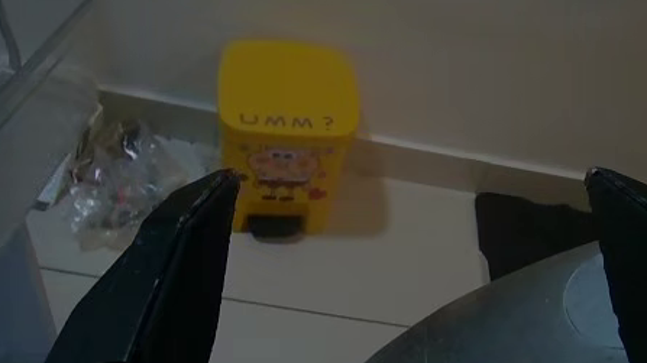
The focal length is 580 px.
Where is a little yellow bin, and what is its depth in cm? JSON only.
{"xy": [287, 93], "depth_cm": 93.2}
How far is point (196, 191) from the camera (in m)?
0.095
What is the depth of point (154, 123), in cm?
114.2
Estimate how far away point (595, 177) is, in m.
0.111
